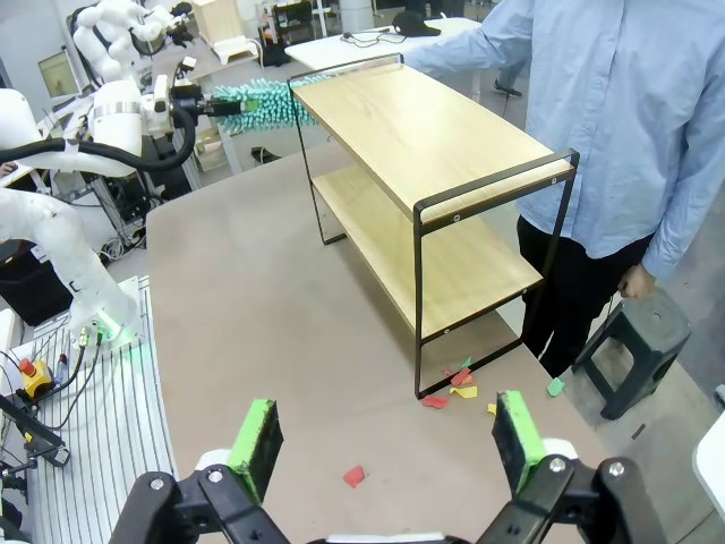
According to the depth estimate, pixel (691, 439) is 1.03 metres from the camera.
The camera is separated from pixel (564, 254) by 0.74 metres.
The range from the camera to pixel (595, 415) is 1.22 metres.
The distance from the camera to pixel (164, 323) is 0.82 metres.
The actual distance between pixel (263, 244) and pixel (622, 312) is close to 1.03 metres.
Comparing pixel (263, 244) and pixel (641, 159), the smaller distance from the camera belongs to pixel (641, 159).
